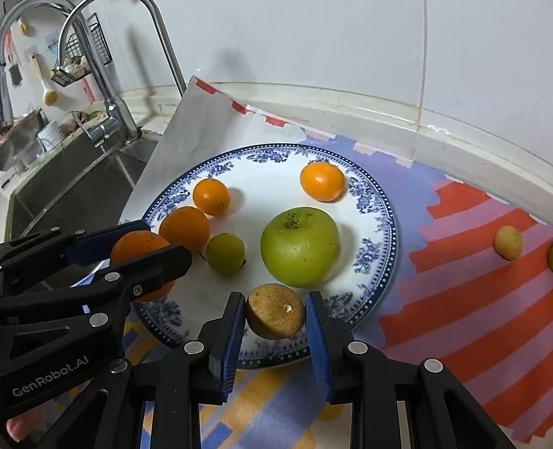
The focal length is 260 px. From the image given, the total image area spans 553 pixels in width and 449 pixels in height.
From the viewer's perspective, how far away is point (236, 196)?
9.24 inches

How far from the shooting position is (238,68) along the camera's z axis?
29.0 centimetres

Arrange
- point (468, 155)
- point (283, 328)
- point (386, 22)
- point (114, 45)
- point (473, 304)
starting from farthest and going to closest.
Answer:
point (114, 45) > point (468, 155) > point (386, 22) > point (473, 304) > point (283, 328)

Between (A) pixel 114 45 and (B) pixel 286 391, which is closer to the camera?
(B) pixel 286 391

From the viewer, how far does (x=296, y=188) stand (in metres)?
0.227

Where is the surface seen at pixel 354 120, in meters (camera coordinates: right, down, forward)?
(0.077, -0.104, 0.235)

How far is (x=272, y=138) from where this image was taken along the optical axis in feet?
0.891

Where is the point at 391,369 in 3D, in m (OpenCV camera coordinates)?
(0.035, 0.044, 0.064)

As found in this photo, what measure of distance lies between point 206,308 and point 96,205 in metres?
0.300

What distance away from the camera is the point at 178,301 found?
166 mm

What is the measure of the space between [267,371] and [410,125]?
23.2cm

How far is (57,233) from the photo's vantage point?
0.126 meters

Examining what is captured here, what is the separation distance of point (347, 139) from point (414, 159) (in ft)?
0.240

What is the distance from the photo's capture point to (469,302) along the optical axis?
0.134 metres

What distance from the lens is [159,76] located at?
398 mm

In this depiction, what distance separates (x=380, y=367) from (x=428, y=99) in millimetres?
221

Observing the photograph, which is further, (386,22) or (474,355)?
(386,22)

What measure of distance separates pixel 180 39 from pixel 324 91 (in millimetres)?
248

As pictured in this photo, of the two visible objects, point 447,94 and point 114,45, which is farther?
point 114,45

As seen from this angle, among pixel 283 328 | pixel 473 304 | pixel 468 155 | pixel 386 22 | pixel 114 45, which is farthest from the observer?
pixel 114 45

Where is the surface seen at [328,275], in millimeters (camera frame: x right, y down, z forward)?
(30, 30, 147)

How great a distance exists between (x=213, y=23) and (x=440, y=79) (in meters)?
0.272

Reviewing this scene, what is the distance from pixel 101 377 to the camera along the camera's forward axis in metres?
0.055
